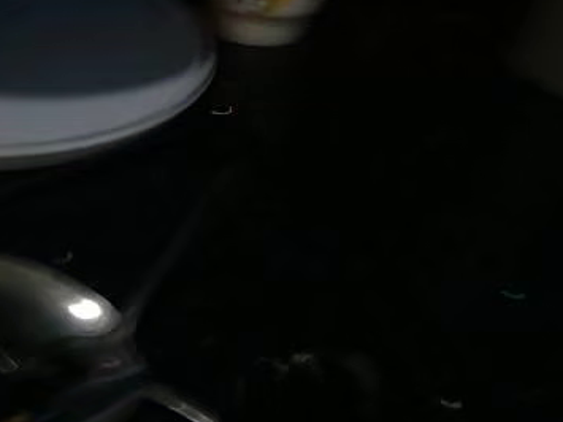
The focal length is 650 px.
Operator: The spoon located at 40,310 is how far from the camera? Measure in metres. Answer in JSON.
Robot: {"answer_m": 0.213}
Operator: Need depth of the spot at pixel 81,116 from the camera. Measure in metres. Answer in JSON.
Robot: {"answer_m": 0.308}
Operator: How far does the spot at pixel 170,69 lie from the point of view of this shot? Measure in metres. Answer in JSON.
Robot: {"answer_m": 0.353}
